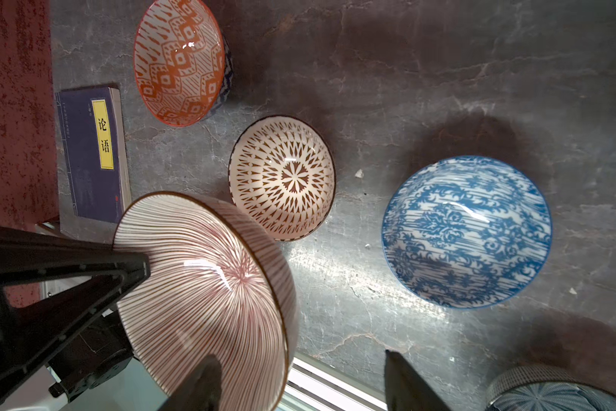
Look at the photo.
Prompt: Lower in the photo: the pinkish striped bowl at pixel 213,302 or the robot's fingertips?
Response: the robot's fingertips

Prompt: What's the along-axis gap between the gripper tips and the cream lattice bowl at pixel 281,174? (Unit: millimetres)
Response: 219 millimetres

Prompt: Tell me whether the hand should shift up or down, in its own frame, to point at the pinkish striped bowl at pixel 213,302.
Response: down

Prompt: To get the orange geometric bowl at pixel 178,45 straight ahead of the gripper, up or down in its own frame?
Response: up

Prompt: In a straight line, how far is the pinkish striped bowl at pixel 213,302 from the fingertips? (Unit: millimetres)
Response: 96 millimetres

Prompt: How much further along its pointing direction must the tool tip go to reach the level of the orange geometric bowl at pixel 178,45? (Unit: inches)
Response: 11.2 inches

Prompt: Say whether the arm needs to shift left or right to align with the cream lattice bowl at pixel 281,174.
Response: left

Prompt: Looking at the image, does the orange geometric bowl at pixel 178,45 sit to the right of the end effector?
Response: no

